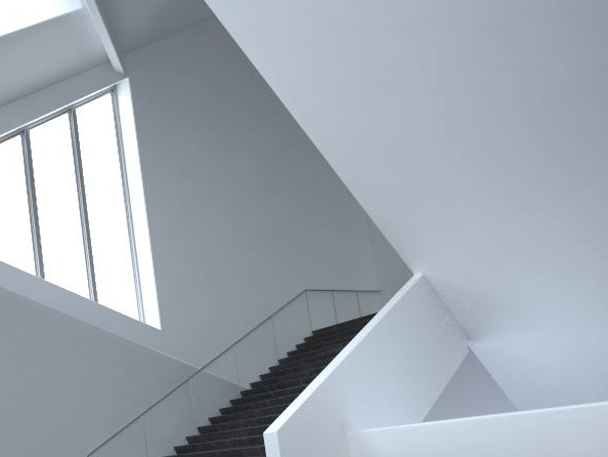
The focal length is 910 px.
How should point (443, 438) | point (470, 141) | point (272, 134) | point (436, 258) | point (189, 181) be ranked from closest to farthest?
point (443, 438) < point (470, 141) < point (436, 258) < point (189, 181) < point (272, 134)

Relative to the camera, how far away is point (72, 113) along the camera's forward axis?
19888 millimetres

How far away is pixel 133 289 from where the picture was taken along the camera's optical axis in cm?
2008

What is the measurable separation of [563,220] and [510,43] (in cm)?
344

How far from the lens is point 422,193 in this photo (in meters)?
14.6

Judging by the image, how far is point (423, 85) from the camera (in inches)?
481

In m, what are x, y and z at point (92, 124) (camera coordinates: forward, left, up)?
(20.40, 4.77, 2.34)

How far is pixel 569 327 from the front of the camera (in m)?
15.8

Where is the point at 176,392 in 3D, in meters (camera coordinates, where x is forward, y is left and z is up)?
(19.48, 2.77, -3.57)

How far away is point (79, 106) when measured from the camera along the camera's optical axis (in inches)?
794

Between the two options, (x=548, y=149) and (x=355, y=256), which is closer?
(x=548, y=149)

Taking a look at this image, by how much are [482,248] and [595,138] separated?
412cm

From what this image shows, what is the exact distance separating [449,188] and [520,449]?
464 cm

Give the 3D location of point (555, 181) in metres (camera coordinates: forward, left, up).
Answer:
(12.43, -3.36, 0.62)

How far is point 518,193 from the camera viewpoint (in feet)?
43.1

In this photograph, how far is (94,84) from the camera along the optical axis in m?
19.9

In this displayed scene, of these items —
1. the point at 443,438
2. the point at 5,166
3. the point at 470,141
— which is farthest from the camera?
the point at 5,166

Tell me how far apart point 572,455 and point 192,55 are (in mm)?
15426

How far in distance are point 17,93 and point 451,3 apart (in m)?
10.5

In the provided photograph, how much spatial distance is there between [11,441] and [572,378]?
1058 cm

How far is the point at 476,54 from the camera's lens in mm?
11124

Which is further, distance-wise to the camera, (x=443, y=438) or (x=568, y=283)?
(x=568, y=283)

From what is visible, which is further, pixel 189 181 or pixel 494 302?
pixel 189 181
